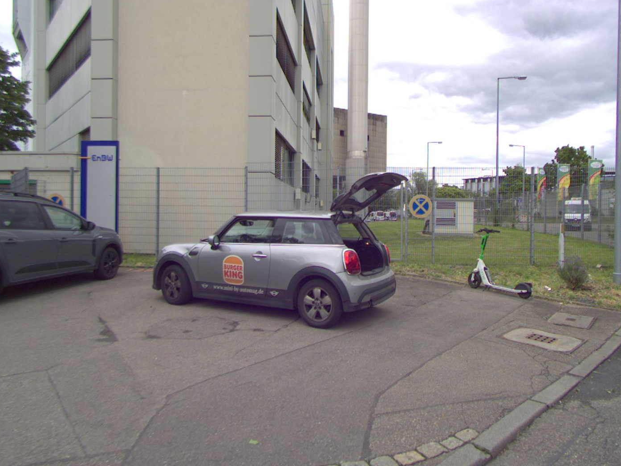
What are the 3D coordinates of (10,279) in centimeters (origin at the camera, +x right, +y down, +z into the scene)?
(-438, 64, 654)

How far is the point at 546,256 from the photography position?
12.2m

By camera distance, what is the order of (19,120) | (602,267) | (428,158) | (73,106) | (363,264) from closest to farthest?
(363,264)
(602,267)
(73,106)
(19,120)
(428,158)

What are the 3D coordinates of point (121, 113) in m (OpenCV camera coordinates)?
(-6.02, -3.68, 14.02)

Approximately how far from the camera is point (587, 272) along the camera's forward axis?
9.81 m

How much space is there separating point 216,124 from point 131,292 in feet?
24.7

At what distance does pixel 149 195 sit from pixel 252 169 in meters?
3.50

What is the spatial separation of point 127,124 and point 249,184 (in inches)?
175

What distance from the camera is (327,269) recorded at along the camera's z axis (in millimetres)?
5441

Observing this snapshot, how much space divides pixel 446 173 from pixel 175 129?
8.35 m

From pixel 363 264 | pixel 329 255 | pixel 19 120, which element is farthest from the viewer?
pixel 19 120

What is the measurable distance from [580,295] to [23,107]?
35.3 m

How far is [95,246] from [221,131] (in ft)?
20.8

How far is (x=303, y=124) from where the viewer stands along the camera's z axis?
23.2 meters

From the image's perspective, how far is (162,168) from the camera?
1398 centimetres

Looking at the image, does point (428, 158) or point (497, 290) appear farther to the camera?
point (428, 158)

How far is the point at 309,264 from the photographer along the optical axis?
554 centimetres

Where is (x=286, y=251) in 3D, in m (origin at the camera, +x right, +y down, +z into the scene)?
(-0.31, 0.23, 5.74)

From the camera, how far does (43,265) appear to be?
23.8 feet

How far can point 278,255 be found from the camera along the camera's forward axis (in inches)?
228

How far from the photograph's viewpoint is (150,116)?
13948 mm

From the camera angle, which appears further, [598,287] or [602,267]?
[602,267]

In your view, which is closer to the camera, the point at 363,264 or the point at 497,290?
the point at 363,264
